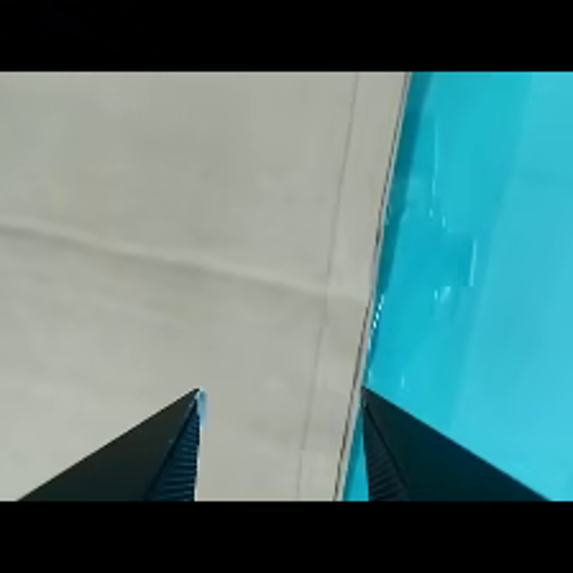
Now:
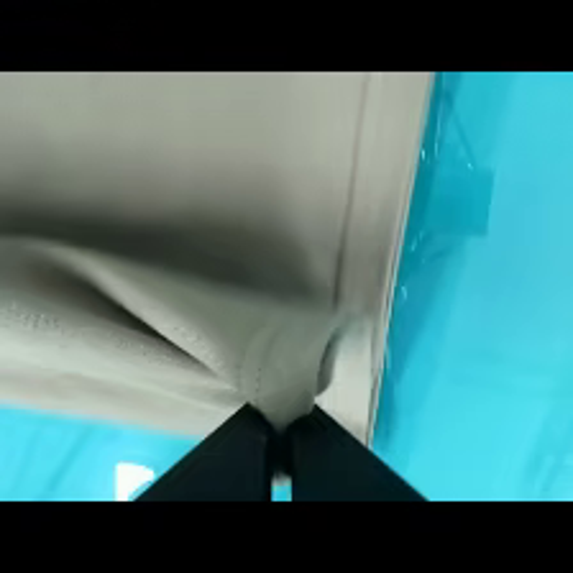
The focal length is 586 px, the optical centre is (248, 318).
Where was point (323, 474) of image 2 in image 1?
on the gripper
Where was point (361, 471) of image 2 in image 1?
on the gripper
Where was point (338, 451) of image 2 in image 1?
on the gripper
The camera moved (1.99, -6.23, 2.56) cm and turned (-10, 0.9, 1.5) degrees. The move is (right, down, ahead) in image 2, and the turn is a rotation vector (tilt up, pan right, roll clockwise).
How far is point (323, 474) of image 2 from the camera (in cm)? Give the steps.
Match in image 1: it moves with the camera, so can't triangulate
Depth ~ 11.4 cm
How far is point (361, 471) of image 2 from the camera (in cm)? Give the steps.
Match in image 1: it moves with the camera, so can't triangulate
Depth ~ 11.4 cm
